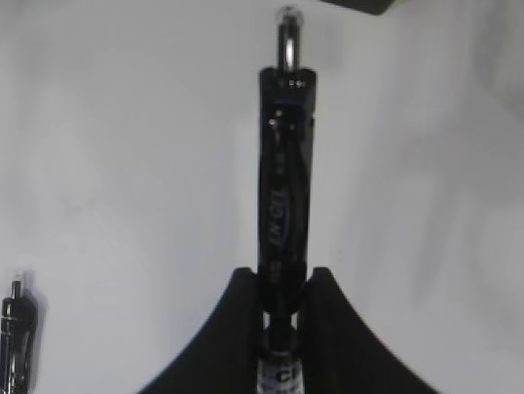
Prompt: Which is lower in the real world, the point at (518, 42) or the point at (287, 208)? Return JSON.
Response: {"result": "point at (518, 42)"}

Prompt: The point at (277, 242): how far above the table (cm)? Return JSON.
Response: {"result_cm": 15.1}

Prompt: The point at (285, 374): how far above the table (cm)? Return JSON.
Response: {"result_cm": 14.5}

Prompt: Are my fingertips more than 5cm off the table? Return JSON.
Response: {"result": true}

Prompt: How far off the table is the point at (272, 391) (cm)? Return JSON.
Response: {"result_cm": 14.4}

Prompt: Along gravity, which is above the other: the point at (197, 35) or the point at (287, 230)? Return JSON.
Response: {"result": "point at (287, 230)"}

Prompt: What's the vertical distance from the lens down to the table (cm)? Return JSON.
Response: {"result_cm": 25.2}

